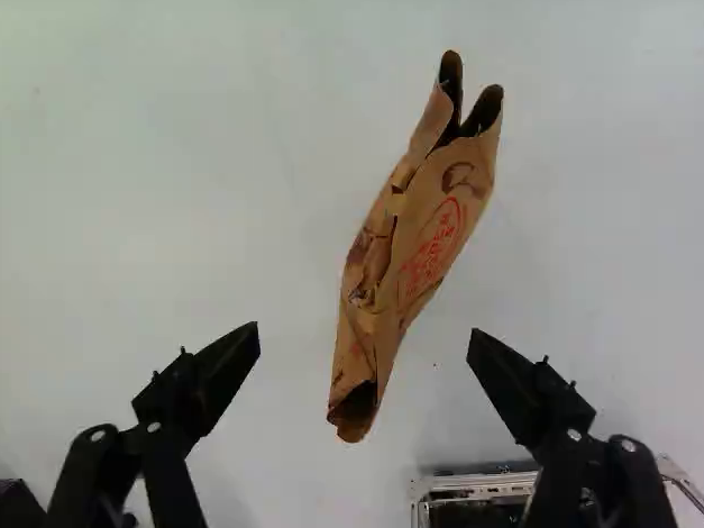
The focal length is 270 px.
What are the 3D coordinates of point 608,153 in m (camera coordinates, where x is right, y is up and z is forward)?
(0.466, 0.202, 0.468)

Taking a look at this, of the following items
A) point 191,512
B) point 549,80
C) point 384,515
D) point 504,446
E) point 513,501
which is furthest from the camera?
point 384,515

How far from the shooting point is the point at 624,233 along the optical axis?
484mm

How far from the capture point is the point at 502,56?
0.475 metres

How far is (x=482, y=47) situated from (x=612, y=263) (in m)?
0.475

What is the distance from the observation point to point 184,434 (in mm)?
109

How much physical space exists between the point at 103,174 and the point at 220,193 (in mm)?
313

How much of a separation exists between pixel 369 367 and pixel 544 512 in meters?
0.206

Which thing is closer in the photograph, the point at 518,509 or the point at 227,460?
the point at 518,509

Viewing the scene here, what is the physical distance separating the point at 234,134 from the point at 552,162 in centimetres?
63.8

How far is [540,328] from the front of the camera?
54.2 cm

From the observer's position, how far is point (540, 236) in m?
0.512

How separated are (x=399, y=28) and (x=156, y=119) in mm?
543

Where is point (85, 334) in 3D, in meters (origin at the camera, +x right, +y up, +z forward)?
(-0.763, -0.202, 0.774)

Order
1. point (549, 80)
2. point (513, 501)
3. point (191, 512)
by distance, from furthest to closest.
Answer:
point (513, 501) > point (549, 80) > point (191, 512)

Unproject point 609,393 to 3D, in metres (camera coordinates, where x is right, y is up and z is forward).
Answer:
(0.562, -0.284, 0.540)

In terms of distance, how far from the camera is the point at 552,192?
49.6cm

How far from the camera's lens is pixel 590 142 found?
1.544 ft

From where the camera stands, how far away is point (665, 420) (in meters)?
0.528

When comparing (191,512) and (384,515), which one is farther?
(384,515)

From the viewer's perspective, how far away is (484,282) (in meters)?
0.546

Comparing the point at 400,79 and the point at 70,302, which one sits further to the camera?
the point at 70,302

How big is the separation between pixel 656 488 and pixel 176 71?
0.845m
